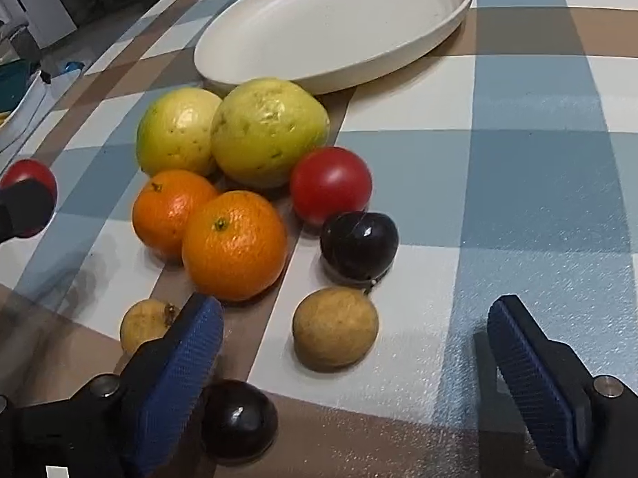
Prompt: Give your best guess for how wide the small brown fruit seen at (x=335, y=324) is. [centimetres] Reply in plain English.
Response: The breadth of the small brown fruit seen at (x=335, y=324) is about 2.7 centimetres.

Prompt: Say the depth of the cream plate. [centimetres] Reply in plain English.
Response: Looking through the camera, the cream plate is about 29.1 centimetres away.

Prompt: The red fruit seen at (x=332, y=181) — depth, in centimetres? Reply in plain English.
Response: The picture puts the red fruit seen at (x=332, y=181) at a depth of 15.6 centimetres.

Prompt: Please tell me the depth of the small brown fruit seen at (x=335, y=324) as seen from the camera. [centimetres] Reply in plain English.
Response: From where the picture was taken, the small brown fruit seen at (x=335, y=324) is about 12.2 centimetres away.

